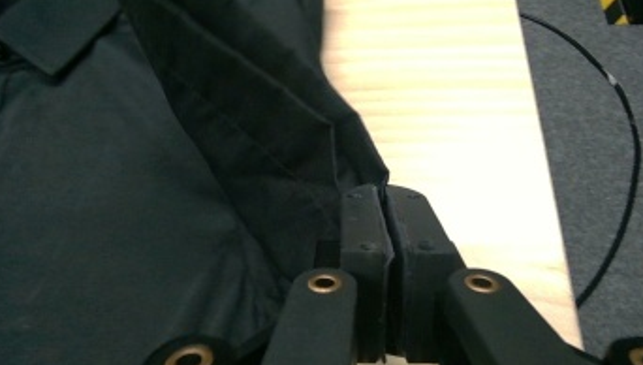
Query: From the sleeve near (258, 126), how far is the spot at pixel (72, 64) in centimetres? Don't guess: give none if it isn't shown.
Result: 17.5 centimeters
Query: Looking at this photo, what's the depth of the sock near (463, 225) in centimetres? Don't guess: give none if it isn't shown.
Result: none
Query: From the camera's point of view, which is nearer: the spot at pixel (279, 104) or the spot at pixel (581, 136)?
Result: the spot at pixel (279, 104)
Query: Along the viewing direction, how far away is the spot at pixel (247, 313) in centimetres?
Result: 16.1 centimeters
